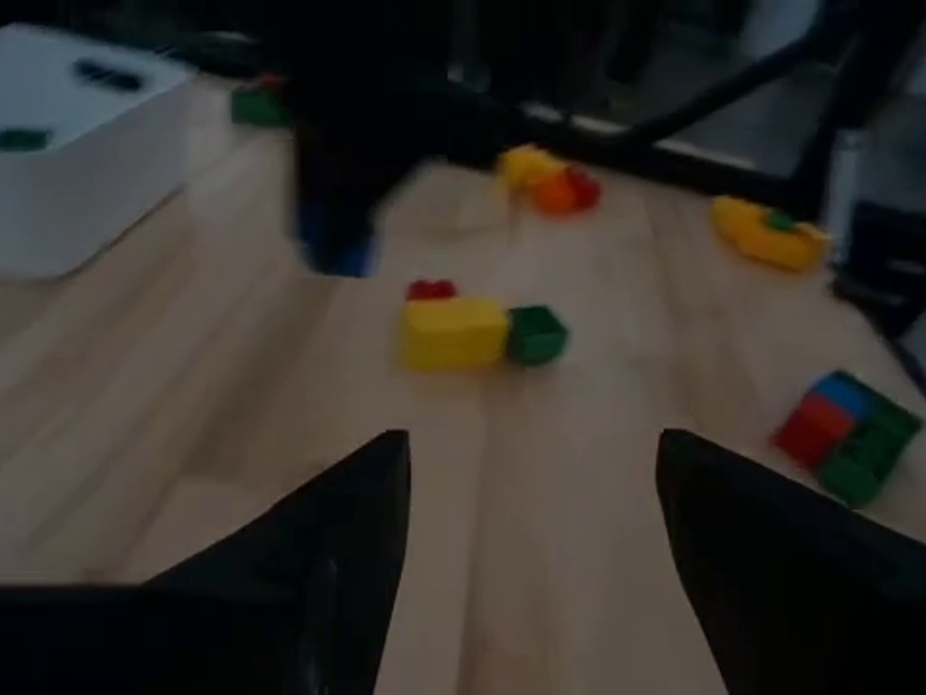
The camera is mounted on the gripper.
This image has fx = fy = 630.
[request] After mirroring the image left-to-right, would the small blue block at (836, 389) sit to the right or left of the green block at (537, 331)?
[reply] Left.
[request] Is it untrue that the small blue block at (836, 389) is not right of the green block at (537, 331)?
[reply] Yes.
